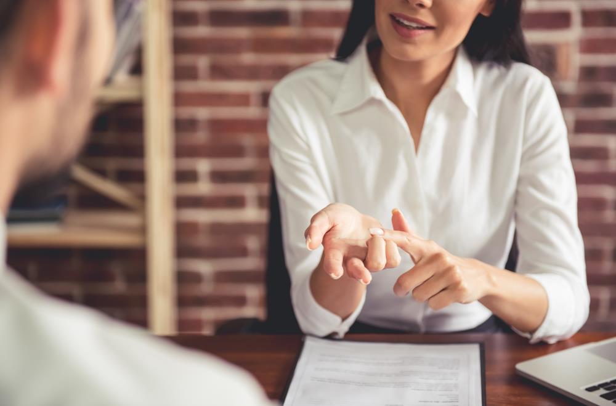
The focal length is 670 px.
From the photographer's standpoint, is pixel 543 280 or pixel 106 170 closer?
pixel 543 280

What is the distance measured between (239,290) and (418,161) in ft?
3.61

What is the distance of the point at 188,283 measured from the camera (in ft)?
7.47

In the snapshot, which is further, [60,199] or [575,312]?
[60,199]

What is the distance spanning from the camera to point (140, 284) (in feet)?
7.56

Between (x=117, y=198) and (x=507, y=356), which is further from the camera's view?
(x=117, y=198)

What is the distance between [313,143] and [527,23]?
109cm

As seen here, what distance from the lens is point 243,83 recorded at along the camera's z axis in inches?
84.7

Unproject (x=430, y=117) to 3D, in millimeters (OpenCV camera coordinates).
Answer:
(248, -174, 1354)

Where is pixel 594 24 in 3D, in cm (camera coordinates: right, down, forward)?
(89, -55, 208)

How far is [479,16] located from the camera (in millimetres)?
1381

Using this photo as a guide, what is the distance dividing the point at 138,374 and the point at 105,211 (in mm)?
1972

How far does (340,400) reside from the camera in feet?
2.84

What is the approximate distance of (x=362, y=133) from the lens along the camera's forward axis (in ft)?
4.50

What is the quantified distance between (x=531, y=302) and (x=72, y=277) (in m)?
1.67

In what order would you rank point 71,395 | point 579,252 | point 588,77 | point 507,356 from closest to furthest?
point 71,395 → point 507,356 → point 579,252 → point 588,77

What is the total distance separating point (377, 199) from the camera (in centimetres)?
134

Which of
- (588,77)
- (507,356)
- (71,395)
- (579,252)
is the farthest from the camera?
(588,77)

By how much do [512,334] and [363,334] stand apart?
0.25 metres

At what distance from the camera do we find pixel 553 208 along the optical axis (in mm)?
1239

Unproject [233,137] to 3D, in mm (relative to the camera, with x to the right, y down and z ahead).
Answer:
(-246, -214, 2189)

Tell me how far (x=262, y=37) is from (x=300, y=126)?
88cm

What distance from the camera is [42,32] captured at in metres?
0.42
